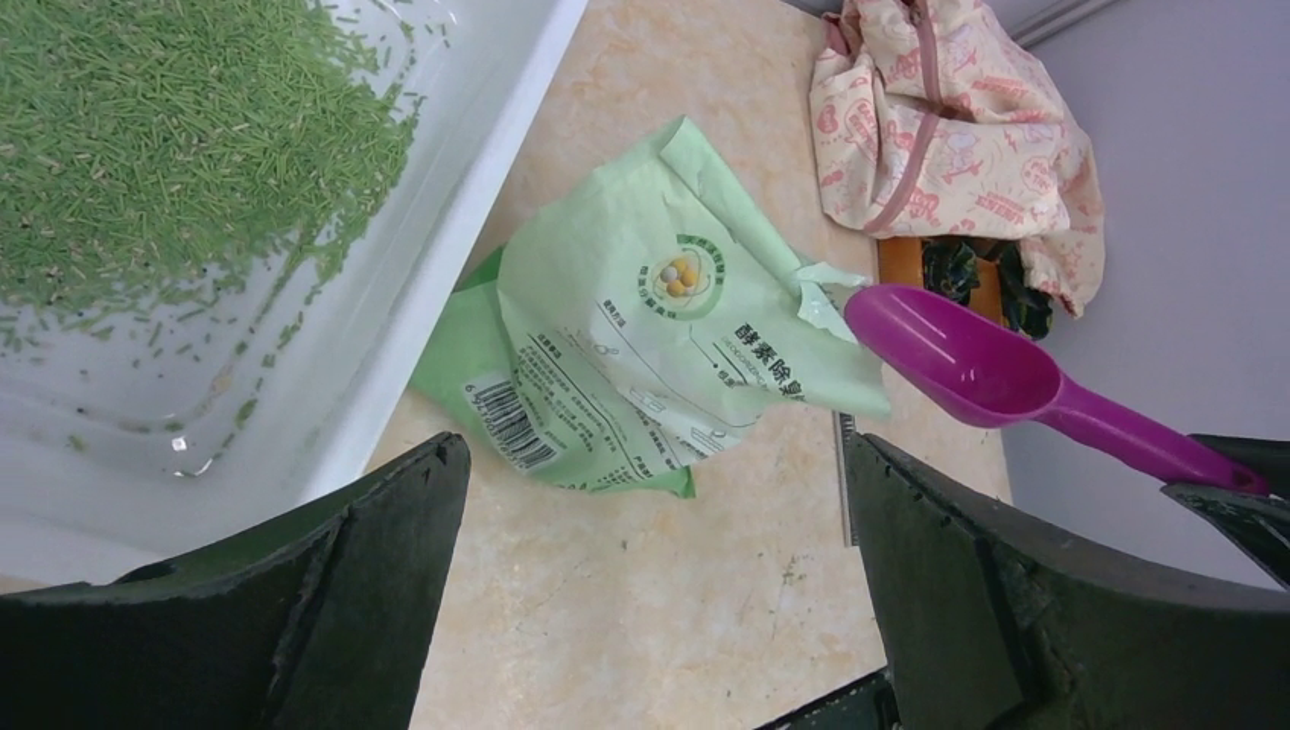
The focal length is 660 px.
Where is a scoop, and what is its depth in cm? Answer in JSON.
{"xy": [978, 368], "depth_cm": 37.0}
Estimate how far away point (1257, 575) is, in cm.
71.2
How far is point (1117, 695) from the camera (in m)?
0.062
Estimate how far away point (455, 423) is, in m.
0.425
